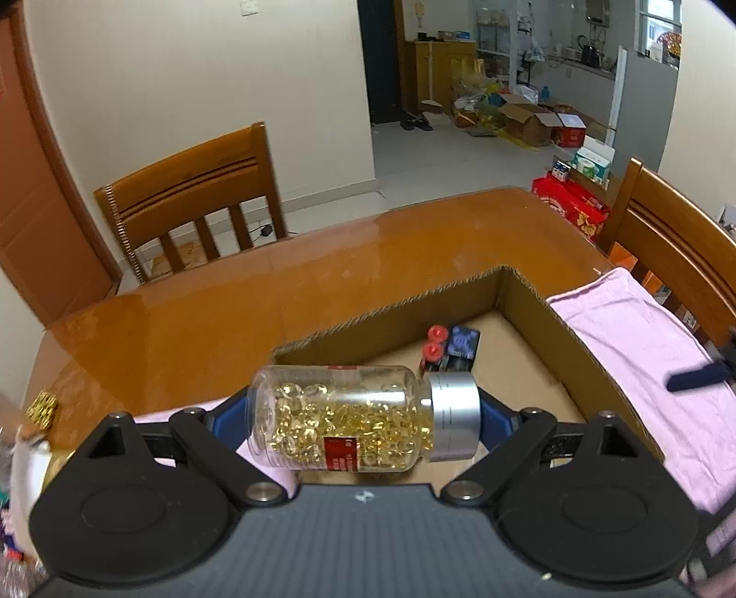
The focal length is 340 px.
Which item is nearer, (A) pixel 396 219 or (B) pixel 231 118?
(A) pixel 396 219

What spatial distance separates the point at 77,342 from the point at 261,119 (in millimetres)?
1574

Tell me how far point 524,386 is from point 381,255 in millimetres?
257

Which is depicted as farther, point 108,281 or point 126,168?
point 108,281

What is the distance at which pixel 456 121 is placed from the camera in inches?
115.12

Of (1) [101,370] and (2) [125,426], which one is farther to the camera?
(1) [101,370]

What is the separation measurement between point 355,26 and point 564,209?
4.611 feet

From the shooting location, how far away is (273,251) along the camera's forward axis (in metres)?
0.49

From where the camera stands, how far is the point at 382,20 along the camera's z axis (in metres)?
2.57

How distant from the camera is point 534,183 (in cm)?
146.4

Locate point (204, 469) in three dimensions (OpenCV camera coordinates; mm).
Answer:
(-38, 38, 68)

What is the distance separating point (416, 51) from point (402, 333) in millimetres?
3485

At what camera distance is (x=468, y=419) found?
11.5 cm

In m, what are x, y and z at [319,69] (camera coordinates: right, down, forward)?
(-0.233, -1.254, 1.463)

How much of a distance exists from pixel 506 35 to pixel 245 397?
13.472 ft

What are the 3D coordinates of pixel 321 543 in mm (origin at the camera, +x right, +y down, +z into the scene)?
(-7, 38, 46)

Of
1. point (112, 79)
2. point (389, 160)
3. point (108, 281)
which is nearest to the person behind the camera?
point (112, 79)

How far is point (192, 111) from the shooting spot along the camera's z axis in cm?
138.9

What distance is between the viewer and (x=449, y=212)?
1.730ft

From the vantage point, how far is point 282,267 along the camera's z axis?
46.5 centimetres

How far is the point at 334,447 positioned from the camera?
0.375ft

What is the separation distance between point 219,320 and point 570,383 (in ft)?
1.32

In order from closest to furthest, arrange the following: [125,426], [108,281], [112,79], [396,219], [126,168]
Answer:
[125,426], [396,219], [112,79], [126,168], [108,281]
